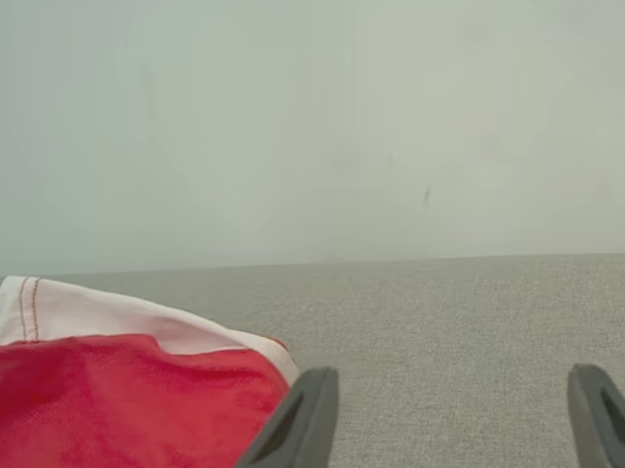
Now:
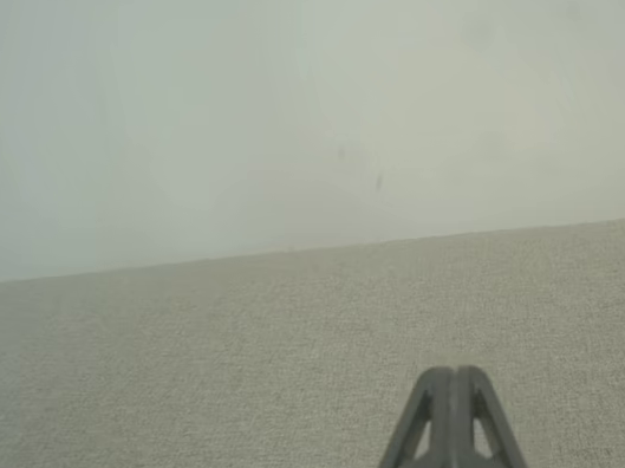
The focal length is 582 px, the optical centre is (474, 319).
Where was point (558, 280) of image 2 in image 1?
[615, 320]
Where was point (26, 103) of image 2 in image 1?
[78, 98]
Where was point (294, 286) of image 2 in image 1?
[331, 306]
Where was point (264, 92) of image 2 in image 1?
[314, 97]
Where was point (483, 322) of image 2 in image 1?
[530, 364]
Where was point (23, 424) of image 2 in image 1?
hidden
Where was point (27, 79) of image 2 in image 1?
[81, 74]
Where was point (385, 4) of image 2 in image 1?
[445, 10]
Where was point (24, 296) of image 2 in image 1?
hidden
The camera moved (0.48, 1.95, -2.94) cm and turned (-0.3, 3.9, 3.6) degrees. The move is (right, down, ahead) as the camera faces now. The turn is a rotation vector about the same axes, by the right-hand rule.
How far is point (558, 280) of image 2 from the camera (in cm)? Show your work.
In image 1: (615, 320)
Lens distortion: small
Corrected for the turn = (615, 320) rotated by (0.3, -3.9, -3.6) degrees = (573, 309)
Disparity in y = 309 - 280 = 29 px
Pixels from centre = 309 - 319 = -10 px
Depth = (focal length * move down - pixels from centre * move ahead) / disparity = (582 * 1.95 - (-10) * (-2.94)) / 29 = (1134.9 - 29.4) / 29 = 1105.5 / 29 = 38.1 cm
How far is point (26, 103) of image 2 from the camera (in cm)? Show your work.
In image 1: (78, 98)
Lens distortion: too large to triangulate
Estimated depth ≈ 55.1 cm
